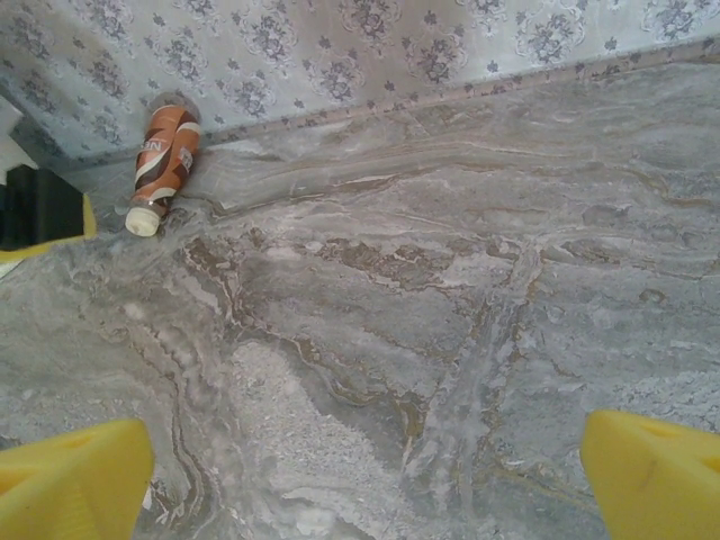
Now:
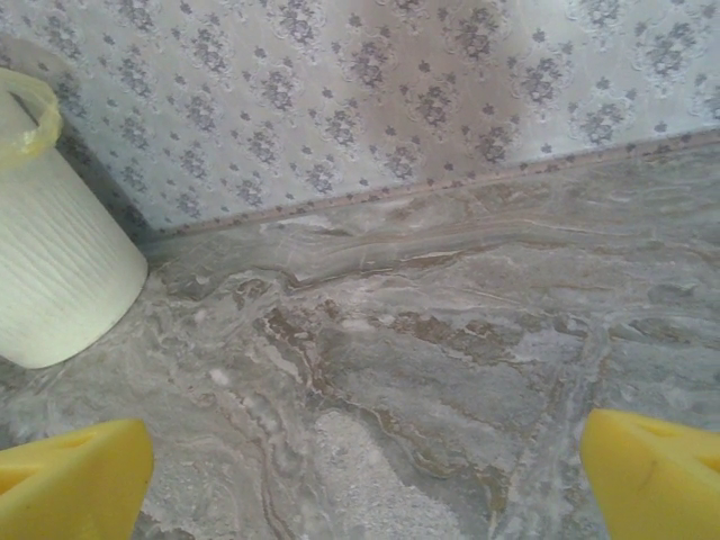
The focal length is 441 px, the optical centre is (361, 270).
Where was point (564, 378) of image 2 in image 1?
[491, 302]
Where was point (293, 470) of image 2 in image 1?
[206, 404]
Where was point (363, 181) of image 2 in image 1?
[298, 103]
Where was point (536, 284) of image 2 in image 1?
[471, 207]
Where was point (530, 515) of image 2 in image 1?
[446, 439]
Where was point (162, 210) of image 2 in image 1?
[77, 136]
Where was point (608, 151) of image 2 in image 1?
[556, 71]
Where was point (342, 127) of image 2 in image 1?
[271, 37]
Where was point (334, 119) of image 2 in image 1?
[261, 27]
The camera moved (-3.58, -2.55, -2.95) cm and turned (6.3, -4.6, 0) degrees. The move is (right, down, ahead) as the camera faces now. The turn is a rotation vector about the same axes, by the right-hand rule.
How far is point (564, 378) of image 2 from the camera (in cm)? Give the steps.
In image 1: (491, 302)
Lens distortion: small
Without the rotation = (491, 302) rotated by (-6.3, 4.6, 0) degrees = (533, 353)
Parallax in x = 533 - 564 = -31 px
Pixels from centre = 533 - 361 = 172 px
Depth = (focal length * move right - pixels from centre * move ahead) / parallax = (441 * (-3.58) - 172 * (-2.95)) / (-31) = (-1578.78 - (-507.4)) / (-31) = -1071.38 / (-31) = 34.6 cm
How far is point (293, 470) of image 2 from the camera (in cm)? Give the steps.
In image 1: (206, 404)
Lens distortion: small
Without the rotation = (206, 404) rotated by (-6.3, 4.6, 0) degrees = (239, 455)
Parallax in x = 239 - 293 = -54 px
Pixels from centre = 239 - 361 = -122 px
Depth = (focal length * move right - pixels from centre * move ahead) / parallax = (441 * (-3.58) - (-122) * (-2.95)) / (-54) = (-1578.78 - 359.9) / (-54) = -1938.68 / (-54) = 35.9 cm
